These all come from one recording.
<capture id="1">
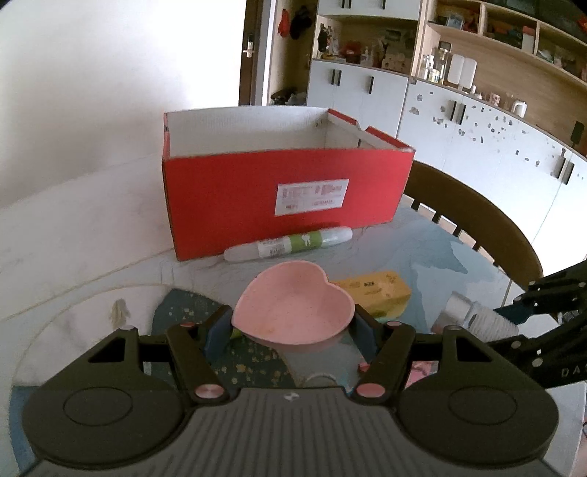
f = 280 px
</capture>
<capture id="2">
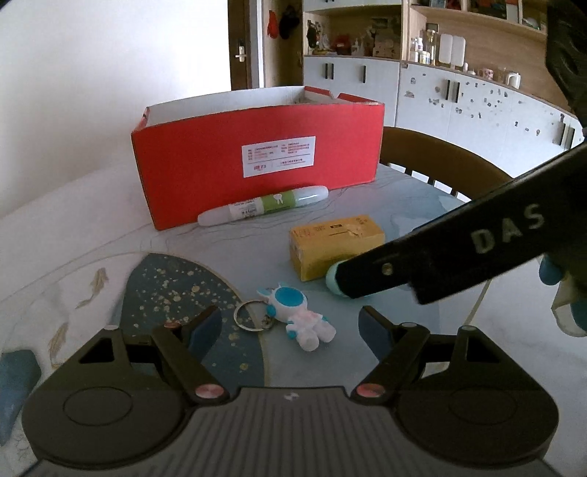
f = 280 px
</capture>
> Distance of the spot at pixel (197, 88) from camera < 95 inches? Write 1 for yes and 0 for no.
1
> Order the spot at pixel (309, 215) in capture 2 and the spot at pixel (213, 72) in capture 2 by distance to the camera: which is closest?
the spot at pixel (309, 215) in capture 2
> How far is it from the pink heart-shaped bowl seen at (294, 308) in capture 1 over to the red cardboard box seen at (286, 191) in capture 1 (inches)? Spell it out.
five inches
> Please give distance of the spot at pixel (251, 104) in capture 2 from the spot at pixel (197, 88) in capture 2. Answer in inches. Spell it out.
thirty-two inches
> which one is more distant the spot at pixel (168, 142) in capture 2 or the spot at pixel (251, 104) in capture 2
the spot at pixel (251, 104) in capture 2
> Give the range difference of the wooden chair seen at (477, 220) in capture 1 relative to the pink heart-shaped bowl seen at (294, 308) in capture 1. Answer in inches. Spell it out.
ten inches
